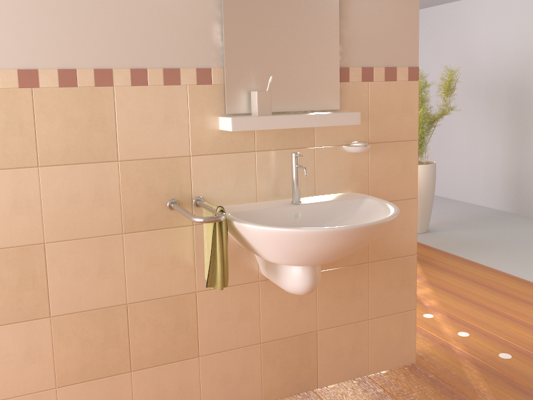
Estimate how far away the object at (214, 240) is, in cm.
202.2
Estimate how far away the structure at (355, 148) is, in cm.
237.3
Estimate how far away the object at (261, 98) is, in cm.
213.5
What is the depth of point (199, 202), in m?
1.966
